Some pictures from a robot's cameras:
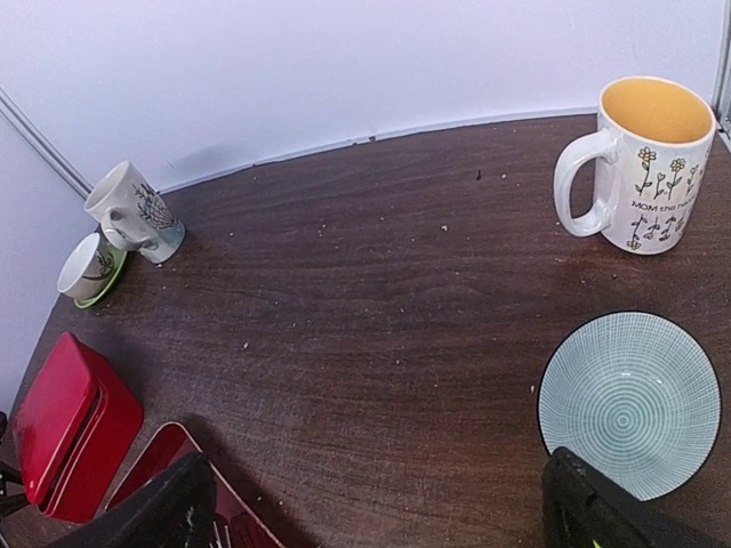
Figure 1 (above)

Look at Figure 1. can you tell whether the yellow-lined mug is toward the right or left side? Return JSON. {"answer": "right"}
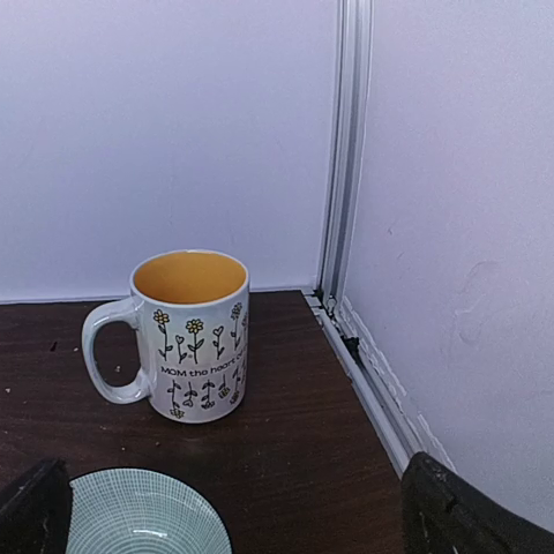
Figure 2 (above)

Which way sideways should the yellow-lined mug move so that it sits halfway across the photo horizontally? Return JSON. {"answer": "right"}
